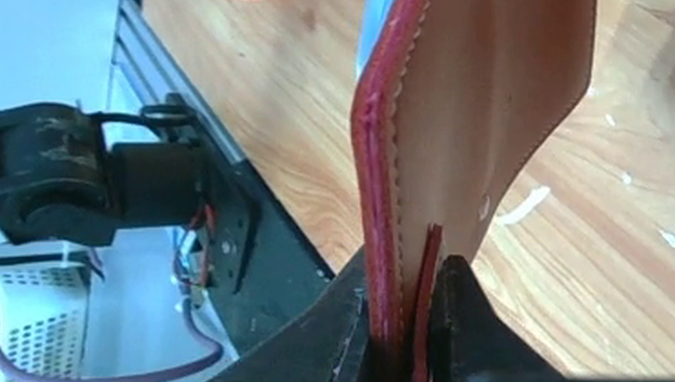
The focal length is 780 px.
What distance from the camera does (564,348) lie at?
0.926ft

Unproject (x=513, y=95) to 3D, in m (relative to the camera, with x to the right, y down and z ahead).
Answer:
(0.044, -0.024, 0.189)

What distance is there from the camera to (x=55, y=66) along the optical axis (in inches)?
32.82

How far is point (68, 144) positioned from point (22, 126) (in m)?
0.031

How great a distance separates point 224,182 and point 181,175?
3.7cm

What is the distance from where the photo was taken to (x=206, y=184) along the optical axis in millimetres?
587

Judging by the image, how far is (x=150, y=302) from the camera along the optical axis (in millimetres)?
763

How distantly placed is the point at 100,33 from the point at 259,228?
1.325 feet

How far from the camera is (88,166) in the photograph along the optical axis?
532 millimetres

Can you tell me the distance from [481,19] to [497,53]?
2.1 cm

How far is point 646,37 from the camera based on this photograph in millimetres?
244

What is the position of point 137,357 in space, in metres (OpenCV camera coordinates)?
(-0.194, 0.164, 0.811)

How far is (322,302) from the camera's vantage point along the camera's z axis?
11.4cm

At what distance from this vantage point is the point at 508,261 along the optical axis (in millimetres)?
308

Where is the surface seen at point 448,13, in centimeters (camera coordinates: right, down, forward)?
(1.8, -2.9, 12.5)

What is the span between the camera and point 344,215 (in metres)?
0.428

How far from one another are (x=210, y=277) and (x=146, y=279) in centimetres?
19.7

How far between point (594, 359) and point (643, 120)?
0.087 metres
